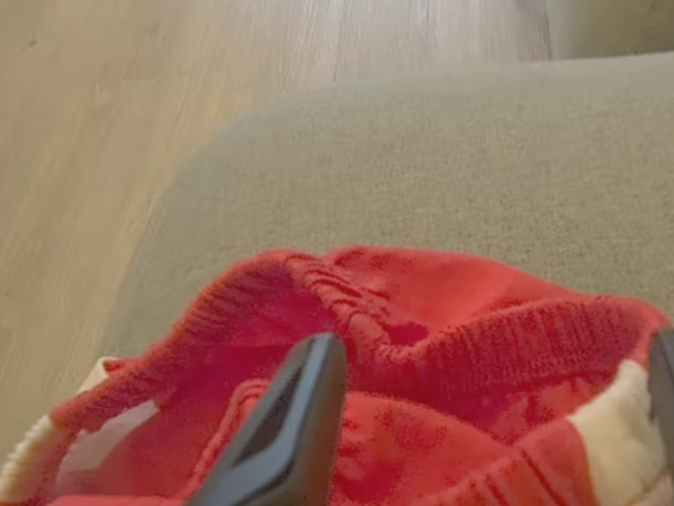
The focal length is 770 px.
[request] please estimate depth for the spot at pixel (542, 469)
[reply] About 9.2 centimetres.
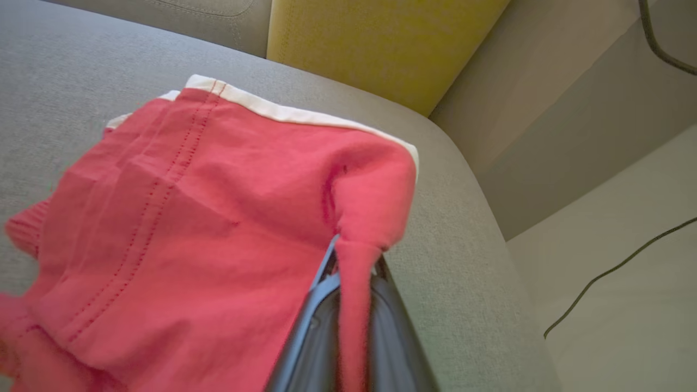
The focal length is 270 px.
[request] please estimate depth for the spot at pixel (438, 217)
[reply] About 28.2 centimetres.
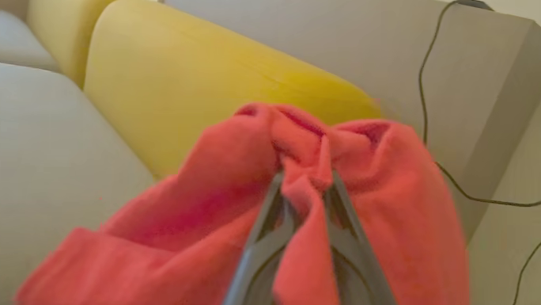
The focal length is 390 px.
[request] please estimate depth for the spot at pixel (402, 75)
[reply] About 82.8 centimetres.
